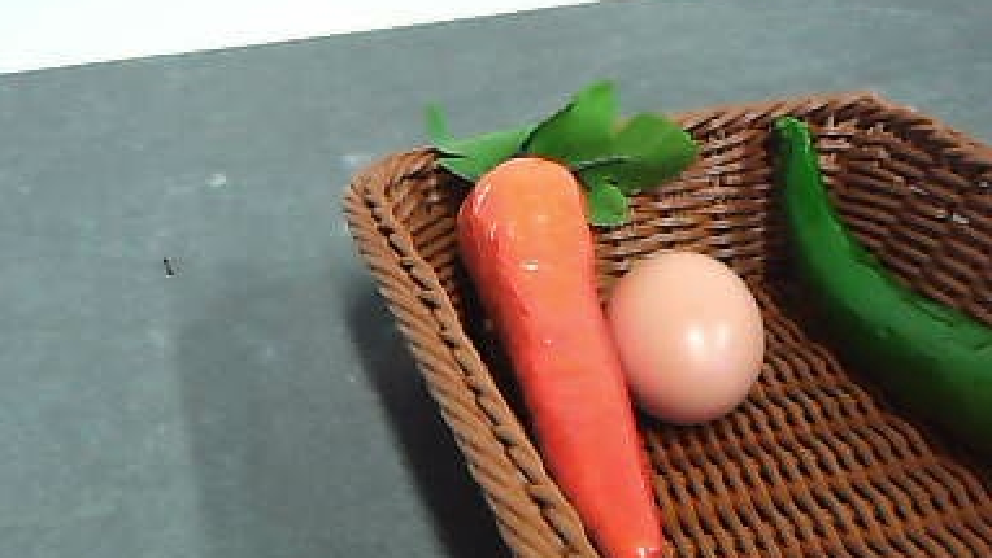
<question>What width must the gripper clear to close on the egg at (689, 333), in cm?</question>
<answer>About 4 centimetres.</answer>
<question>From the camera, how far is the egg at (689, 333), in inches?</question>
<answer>About 13 inches.</answer>
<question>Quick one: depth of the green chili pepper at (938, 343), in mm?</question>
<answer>About 326 millimetres.</answer>
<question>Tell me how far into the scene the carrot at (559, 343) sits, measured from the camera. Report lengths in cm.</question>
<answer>About 32 centimetres.</answer>
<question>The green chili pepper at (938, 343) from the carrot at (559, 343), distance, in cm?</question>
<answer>About 11 centimetres.</answer>
